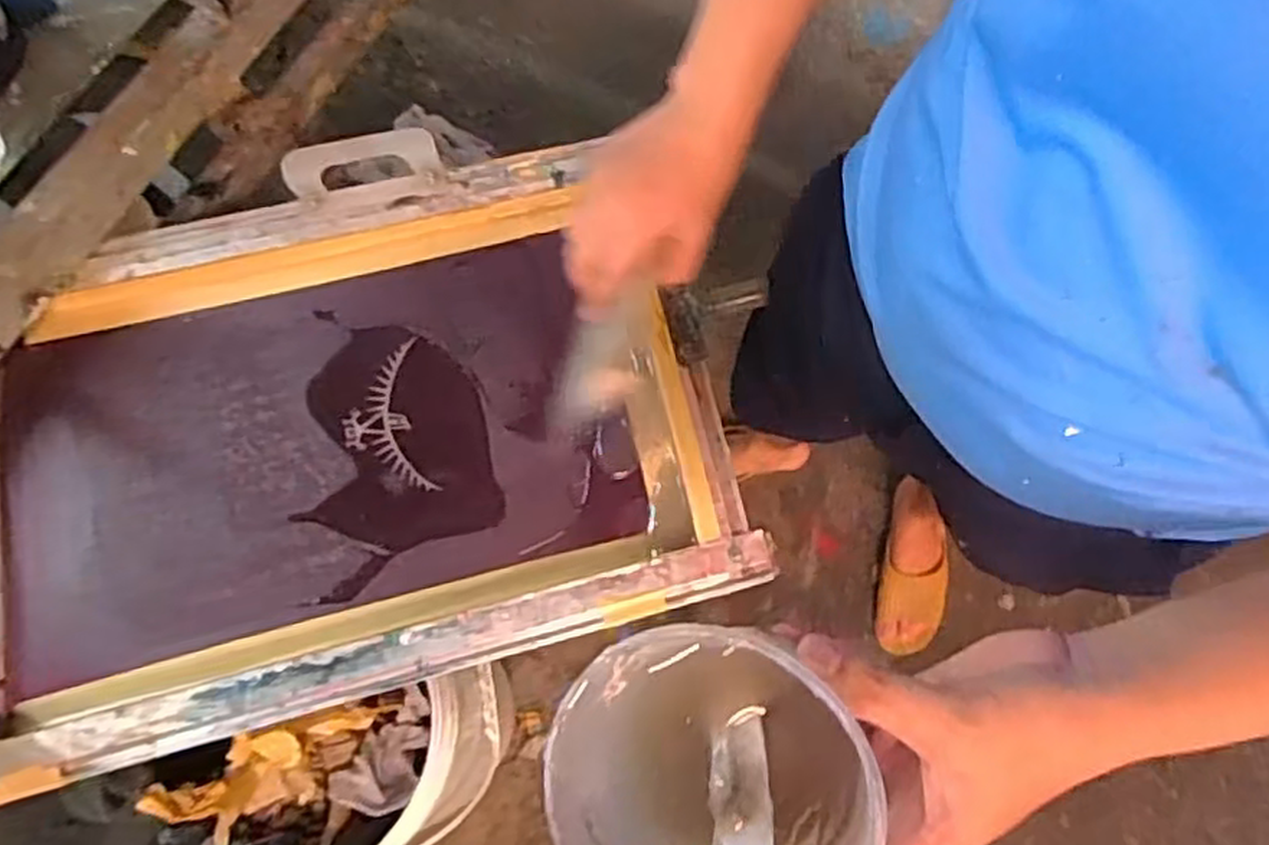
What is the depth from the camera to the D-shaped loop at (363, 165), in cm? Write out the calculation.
Edges: (282, 181), (439, 149)
Real size parallel to the image plane ~ 13.0 cm
Apparent size = sqrt((439 - 282)**2 + (181 - 149)**2) = 160 px
Focal length ~ 850 px
Depth = focal length * real size / apparent size = 850 * 13.0 / 160 = 69.1 cm
